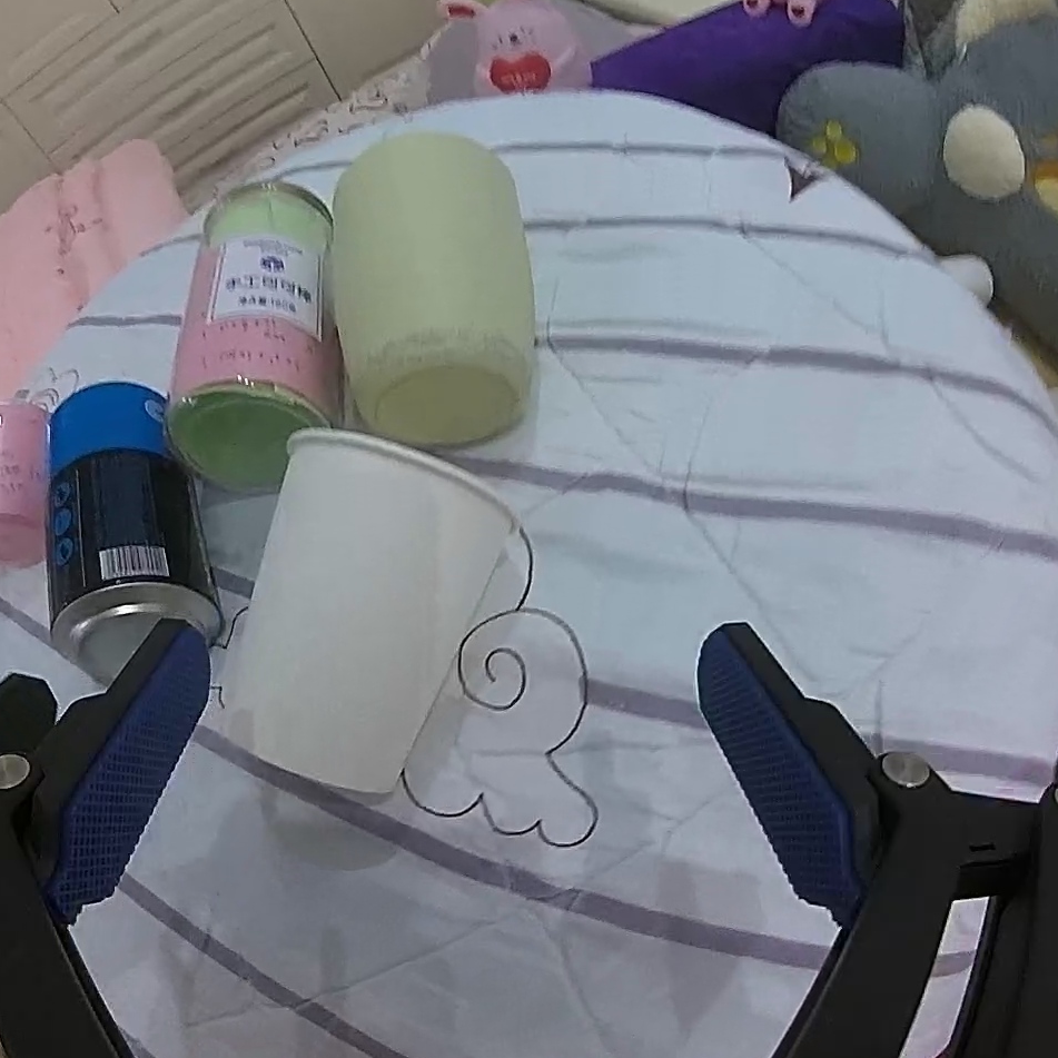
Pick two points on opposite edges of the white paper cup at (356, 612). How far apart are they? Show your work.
Physical size ≈ 5.6 cm
Edges: (257, 579), (457, 646)
Apparent size = √((457 − 257)² + (646 − 579)²) = 211 px
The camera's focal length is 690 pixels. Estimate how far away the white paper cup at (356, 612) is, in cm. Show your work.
Distance from the camera = focal length × physical size / apparent size = 690 × 5.6 / 211 = 18.3 cm
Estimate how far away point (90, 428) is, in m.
0.25
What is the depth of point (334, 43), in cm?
168.4
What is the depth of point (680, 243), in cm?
26.6
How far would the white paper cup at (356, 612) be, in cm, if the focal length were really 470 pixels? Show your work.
Distance from the camera = focal length × physical size / apparent size = 470 × 5.6 / 211 = 12.5 cm
